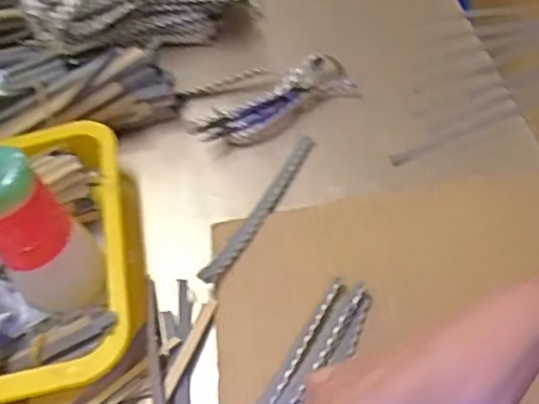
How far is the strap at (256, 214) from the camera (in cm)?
53.1
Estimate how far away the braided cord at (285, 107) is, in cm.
59.5
